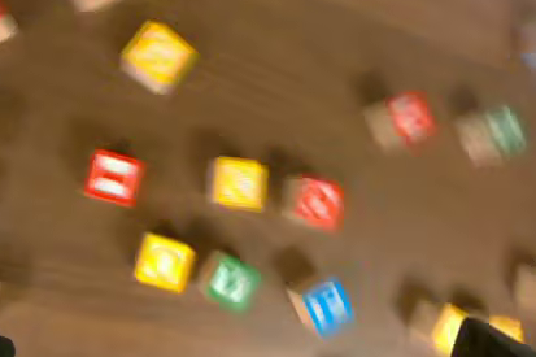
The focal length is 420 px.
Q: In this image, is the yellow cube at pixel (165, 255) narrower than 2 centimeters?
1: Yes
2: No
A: 2
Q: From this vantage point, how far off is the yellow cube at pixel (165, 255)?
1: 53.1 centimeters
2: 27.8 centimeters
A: 2
